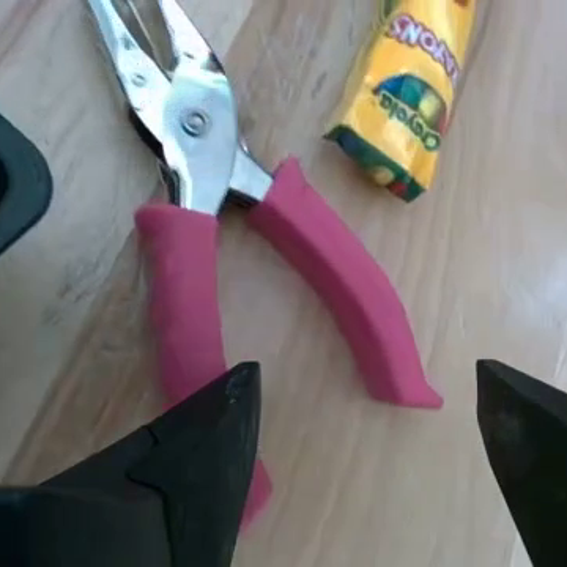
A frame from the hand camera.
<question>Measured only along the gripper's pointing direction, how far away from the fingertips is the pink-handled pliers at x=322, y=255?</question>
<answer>I'd say 1.1 centimeters.</answer>
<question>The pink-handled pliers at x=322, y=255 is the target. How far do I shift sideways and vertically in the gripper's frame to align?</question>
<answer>Move the gripper 0.9 centimeters to the left and 2.4 centimeters up.</answer>
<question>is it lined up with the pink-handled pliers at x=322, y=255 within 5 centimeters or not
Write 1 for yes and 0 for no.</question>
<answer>1</answer>
